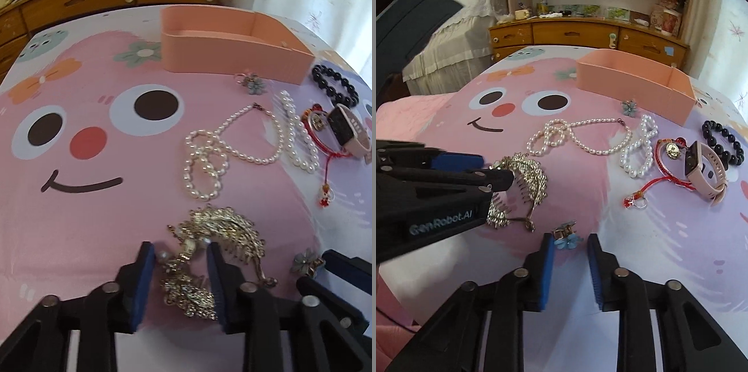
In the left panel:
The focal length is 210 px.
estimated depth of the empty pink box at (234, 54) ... 188 mm.
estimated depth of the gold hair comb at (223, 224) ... 140 mm.
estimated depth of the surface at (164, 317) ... 113 mm.
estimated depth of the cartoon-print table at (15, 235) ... 124 mm.
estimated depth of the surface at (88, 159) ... 156 mm.
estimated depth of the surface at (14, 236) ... 123 mm.
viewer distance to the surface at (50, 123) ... 171 mm.
